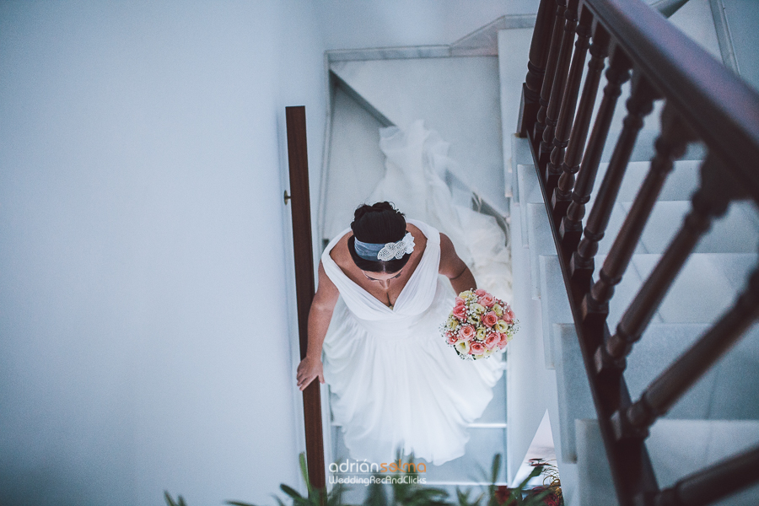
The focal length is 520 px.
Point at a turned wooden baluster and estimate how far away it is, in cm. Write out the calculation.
Location: (631, 239)
Opposite edges: (598, 371), (671, 108)
Apparent size = √((671 - 598)² + (371 - 108)²) = 273 px
Actual size ≈ 50.2 cm
Depth = focal length · actual size / apparent size = 520 · 50.2 / 273 = 95.6 cm
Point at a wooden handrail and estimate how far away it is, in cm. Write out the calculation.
Location: (305, 284)
Opposite edges: (295, 109), (315, 487)
Apparent size = √((315 - 295)² + (487 - 109)²) = 379 px
Actual size ≈ 137.3 cm
Depth = focal length · actual size / apparent size = 520 · 137.3 / 379 = 188.4 cm
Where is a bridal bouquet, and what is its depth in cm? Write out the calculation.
Location: (479, 325)
Opposite edges: (446, 341), (510, 309)
Apparent size = √((510 - 446)² + (341 - 309)²) = 72 px
Actual size ≈ 25.4 cm
Depth = focal length · actual size / apparent size = 520 · 25.4 / 72 = 183.4 cm
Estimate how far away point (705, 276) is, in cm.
141.8
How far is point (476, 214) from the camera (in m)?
2.810
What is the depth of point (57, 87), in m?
0.997
